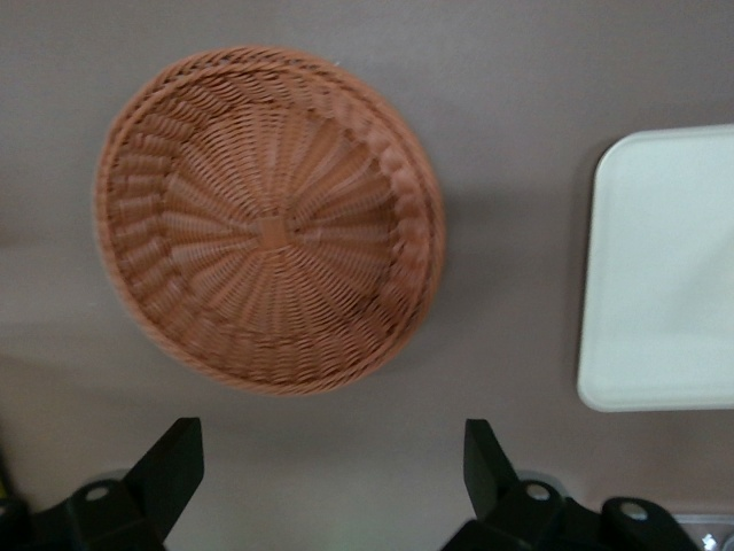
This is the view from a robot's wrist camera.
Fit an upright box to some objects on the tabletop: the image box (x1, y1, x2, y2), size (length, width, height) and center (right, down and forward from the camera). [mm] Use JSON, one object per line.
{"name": "brown wicker basket", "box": [95, 47, 445, 395], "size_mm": [282, 279, 58], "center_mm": [-81, -36, 390]}

